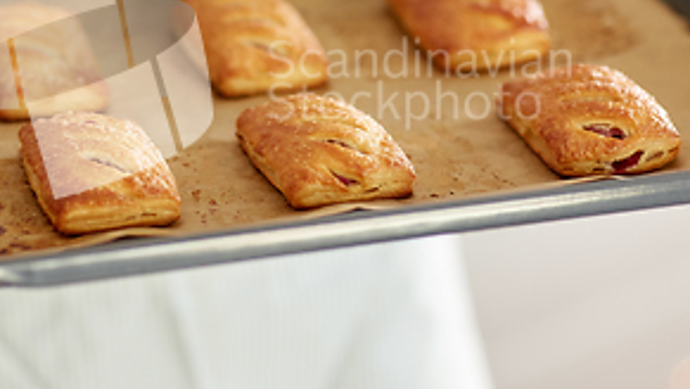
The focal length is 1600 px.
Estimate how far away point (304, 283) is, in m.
0.897
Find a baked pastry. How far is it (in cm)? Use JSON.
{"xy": [589, 122], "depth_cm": 70.0}
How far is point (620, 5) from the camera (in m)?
0.822
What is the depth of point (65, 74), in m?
0.733
